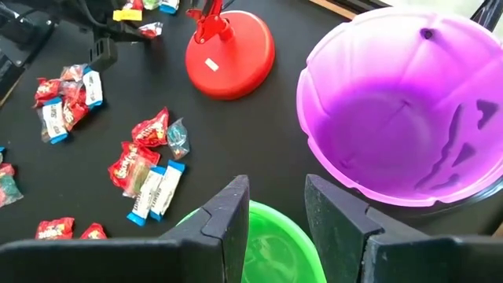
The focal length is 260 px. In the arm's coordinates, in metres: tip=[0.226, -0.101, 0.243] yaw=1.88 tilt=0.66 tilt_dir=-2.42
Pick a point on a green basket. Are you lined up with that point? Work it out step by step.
Green basket: pixel (270, 248)
Where the gripper would land, going straight down: (321, 199)
Offset right in the image ~ -0.068 m
Offset up in the image ~ -0.063 m
Image right, in the arm's axes = (cos(yaw), sin(yaw)) = (cos(1.88), sin(1.88)) = (-0.304, 0.953)
Image up, in the arm's axes = (-sin(yaw), cos(yaw)) = (-0.953, -0.304)
Move = offset right * image right + offset up * image up = -0.068 * (-0.304, 0.953) + (-0.063) * (-0.953, -0.304) = (0.081, -0.046) m
Goal = tip + move = (0.226, -0.101) + (0.081, -0.046) = (0.307, -0.147) m
Length of the move = sqrt(0.081**2 + (-0.046)**2) = 0.093 m
Lined up (within 0.02 m)? 0.093 >= 0.02, so no
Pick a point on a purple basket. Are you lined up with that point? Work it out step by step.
Purple basket: pixel (401, 118)
Where the gripper would land, going straight down: (321, 199)
Offset right in the image ~ 0.107 m
Offset up in the image ~ 0.100 m
Image right, in the arm's axes = (cos(yaw), sin(yaw)) = (cos(1.88), sin(1.88)) = (-0.304, 0.953)
Image up, in the arm's axes = (-sin(yaw), cos(yaw)) = (-0.953, -0.304)
Move = offset right * image right + offset up * image up = 0.107 * (-0.304, 0.953) + 0.100 * (-0.953, -0.304) = (-0.128, 0.072) m
Goal = tip + move = (0.226, -0.101) + (-0.128, 0.072) = (0.098, -0.029) m
Length of the move = sqrt((-0.128)**2 + 0.072**2) = 0.147 m
Lined up (within 0.02 m)? 0.147 >= 0.02, so no
